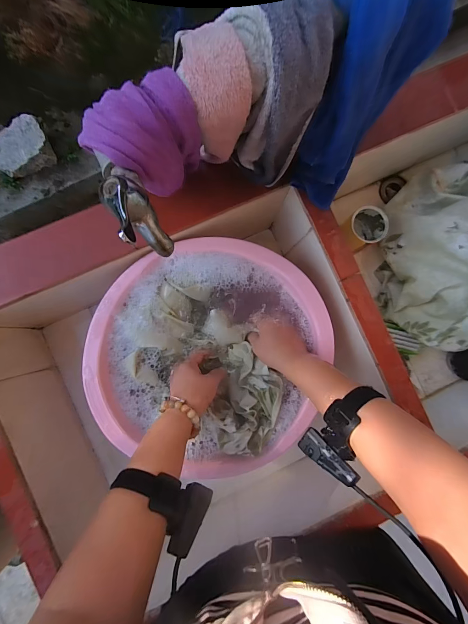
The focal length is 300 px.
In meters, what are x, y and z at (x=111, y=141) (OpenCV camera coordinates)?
(-0.094, -0.130, 0.230)

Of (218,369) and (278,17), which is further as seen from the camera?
(218,369)

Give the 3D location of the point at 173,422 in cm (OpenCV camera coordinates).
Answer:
(-7.2, 13.1, 35.8)

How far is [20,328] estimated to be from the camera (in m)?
0.530

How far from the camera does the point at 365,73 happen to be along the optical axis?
0.265 meters

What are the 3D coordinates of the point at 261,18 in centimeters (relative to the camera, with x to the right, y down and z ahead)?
(2.0, -21.4, 21.9)

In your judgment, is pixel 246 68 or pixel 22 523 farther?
pixel 22 523

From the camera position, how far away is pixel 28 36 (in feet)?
3.974

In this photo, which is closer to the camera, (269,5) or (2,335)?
(269,5)

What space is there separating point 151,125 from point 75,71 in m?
1.421

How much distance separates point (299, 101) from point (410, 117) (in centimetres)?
32.8

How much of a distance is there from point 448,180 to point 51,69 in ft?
4.932

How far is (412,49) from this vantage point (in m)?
0.274

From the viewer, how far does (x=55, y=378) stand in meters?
0.556

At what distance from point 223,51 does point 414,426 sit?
0.366 meters

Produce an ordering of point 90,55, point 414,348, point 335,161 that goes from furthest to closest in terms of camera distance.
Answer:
point 90,55 > point 414,348 > point 335,161

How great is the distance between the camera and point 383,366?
1.438ft

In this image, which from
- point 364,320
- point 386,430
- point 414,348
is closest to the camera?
point 386,430

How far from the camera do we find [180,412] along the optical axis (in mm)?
366

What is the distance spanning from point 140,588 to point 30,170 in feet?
4.532

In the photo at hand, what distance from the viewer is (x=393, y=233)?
0.579 meters

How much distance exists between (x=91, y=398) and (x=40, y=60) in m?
1.517

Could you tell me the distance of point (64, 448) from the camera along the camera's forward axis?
523 mm
